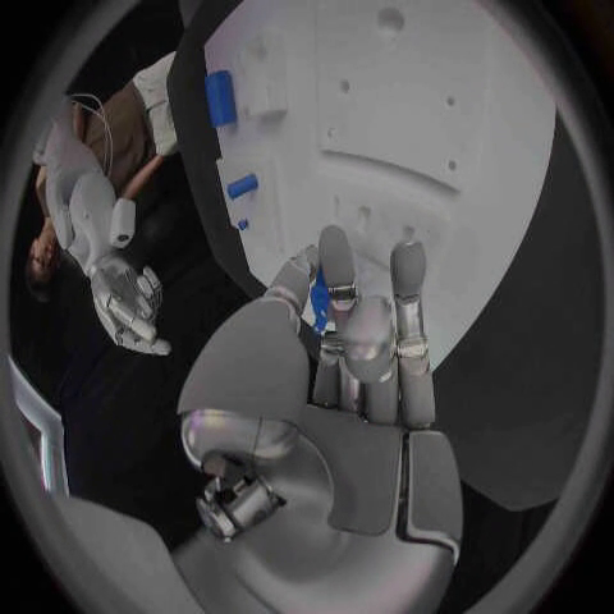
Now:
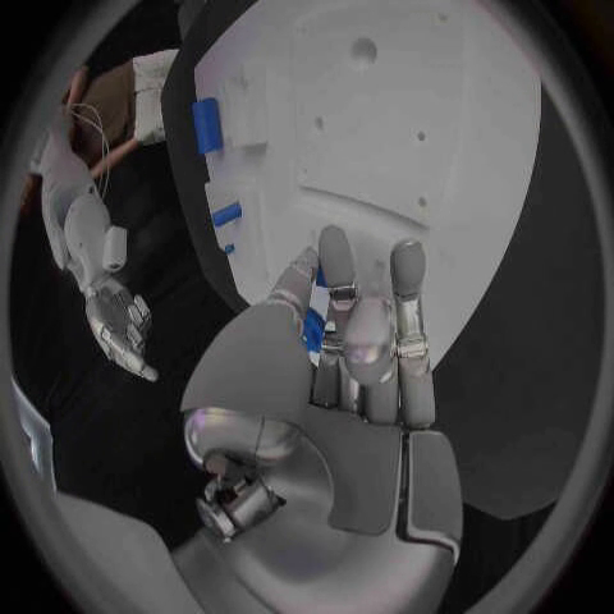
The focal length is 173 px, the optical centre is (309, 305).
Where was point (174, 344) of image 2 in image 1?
[184, 328]
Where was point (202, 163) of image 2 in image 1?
[214, 138]
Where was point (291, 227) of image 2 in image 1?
[310, 195]
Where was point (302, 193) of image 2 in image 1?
[324, 159]
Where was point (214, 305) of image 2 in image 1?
[224, 288]
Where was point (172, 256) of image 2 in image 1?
[181, 241]
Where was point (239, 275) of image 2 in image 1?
[252, 252]
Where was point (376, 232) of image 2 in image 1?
[404, 196]
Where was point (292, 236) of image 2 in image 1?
[312, 204]
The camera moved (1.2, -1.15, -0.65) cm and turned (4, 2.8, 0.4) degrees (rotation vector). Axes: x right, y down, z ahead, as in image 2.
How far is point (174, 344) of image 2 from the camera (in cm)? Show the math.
In image 1: (184, 328)
Lens distortion: too large to triangulate
Depth by eye ~ 77.7 cm
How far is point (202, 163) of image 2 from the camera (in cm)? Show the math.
In image 1: (214, 138)
Lens distortion: too large to triangulate
Depth by eye ~ 23.8 cm
